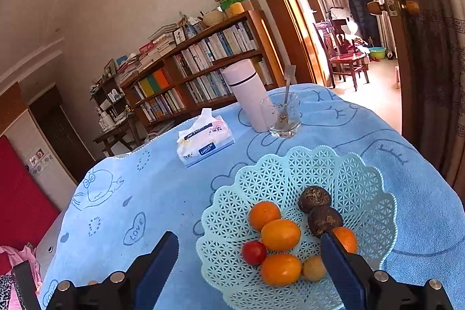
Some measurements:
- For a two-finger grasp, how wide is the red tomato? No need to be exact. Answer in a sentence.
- It's about 3 cm across.
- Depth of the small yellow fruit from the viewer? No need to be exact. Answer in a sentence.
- The small yellow fruit sits about 19 cm away.
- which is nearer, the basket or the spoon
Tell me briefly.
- the basket
